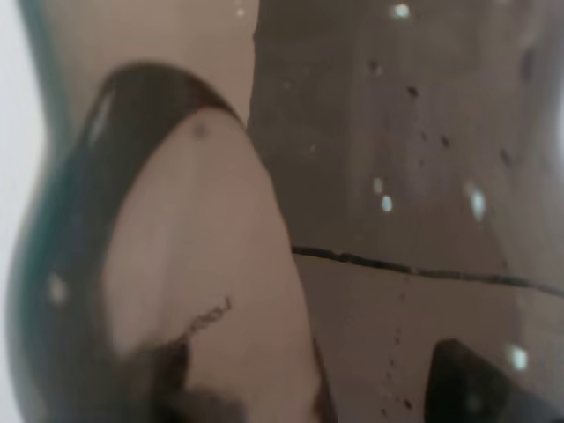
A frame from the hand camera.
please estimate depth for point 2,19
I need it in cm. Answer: About 16.4 cm.
